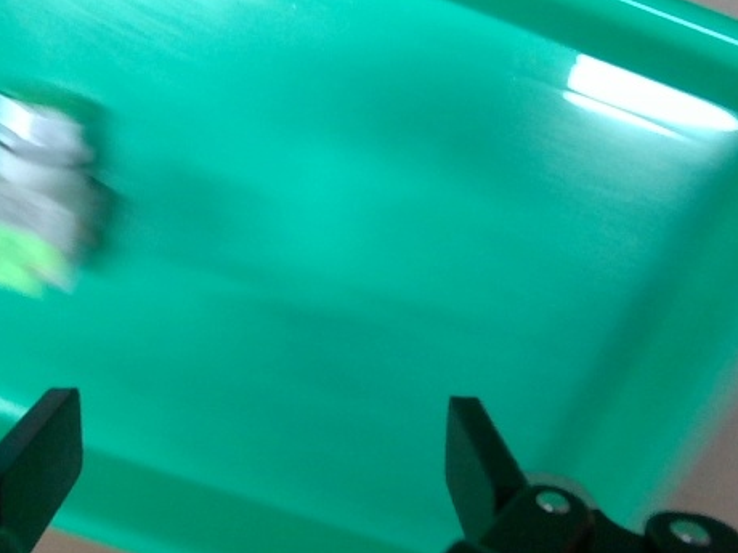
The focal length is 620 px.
<question>If the image centre were the origin and the x-axis pointed left, would the whitish green button at (18,205)'s x value be positive or negative?</question>
<answer>Positive.</answer>
<question>Which image half, left or right, should the arm drop a lid in so it shares a side with the whitish green button at (18,205)?</question>
<answer>Left.</answer>
